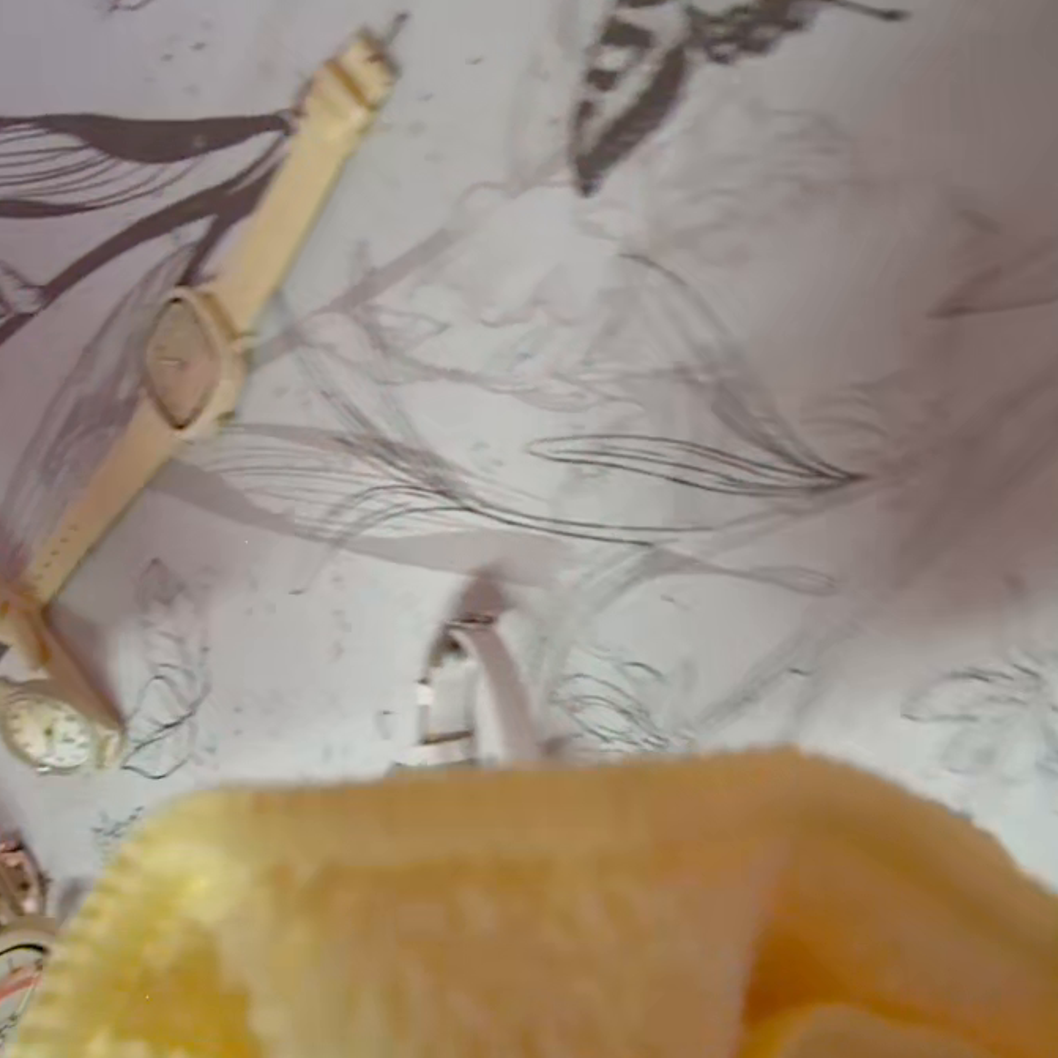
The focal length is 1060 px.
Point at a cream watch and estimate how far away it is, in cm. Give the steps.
Position in the image: (194, 360)
Edges: (108, 530), (363, 35)
Span in the image = √((363 - 108)² + (530 - 35)²) = 557 px
Physical span ≈ 15.2 cm
Depth = focal length × physical span / span in the image = 1060 × 15.2 / 557 = 28.9 cm
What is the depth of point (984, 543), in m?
0.18
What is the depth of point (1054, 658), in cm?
18.0
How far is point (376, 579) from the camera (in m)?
0.26
